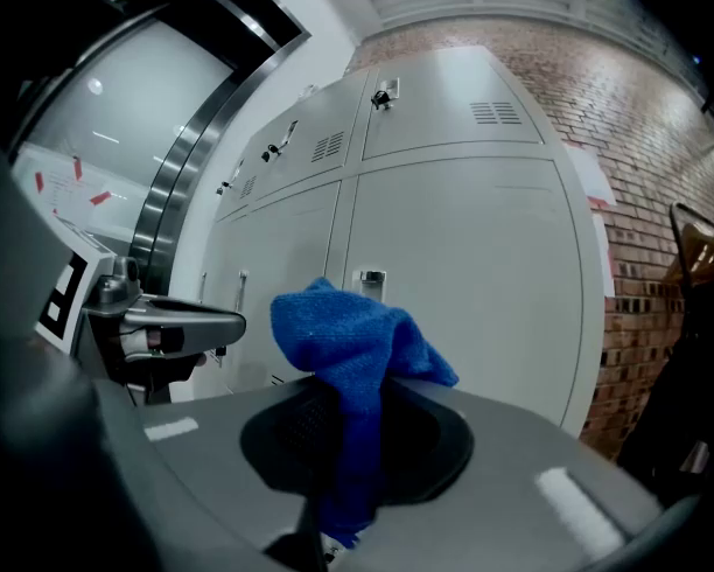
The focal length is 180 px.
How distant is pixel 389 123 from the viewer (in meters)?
0.230

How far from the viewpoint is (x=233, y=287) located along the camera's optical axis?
0.358m

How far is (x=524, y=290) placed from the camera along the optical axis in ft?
0.407

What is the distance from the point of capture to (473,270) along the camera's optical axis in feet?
0.493

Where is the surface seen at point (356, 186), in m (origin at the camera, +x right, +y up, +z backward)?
(-0.002, 0.145, -0.235)

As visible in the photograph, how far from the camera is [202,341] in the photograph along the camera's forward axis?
12.4 cm

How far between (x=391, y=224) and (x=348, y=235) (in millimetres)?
59

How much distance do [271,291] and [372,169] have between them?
0.824ft

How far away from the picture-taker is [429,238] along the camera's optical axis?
17.5 cm

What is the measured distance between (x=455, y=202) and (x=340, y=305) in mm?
174

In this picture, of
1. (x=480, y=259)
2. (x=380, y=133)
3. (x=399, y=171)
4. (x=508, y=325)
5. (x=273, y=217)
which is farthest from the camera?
(x=273, y=217)

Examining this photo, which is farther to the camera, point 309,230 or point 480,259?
point 309,230

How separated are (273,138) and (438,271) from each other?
2.086ft

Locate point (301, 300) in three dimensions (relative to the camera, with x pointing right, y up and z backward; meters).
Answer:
(-0.027, -0.007, -0.084)

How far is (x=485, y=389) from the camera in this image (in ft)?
0.415

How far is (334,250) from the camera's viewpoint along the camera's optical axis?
0.233 meters

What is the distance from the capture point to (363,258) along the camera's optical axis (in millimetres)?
210

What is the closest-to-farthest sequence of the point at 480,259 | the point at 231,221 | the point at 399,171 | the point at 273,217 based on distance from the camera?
the point at 480,259 → the point at 399,171 → the point at 273,217 → the point at 231,221

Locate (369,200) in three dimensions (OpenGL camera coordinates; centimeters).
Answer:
(1.6, 11.4, -22.0)

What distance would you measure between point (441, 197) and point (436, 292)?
0.355 ft

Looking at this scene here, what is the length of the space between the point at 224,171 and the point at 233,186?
0.178m

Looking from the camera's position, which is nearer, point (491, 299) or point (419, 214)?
point (491, 299)

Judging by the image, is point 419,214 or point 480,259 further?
point 419,214
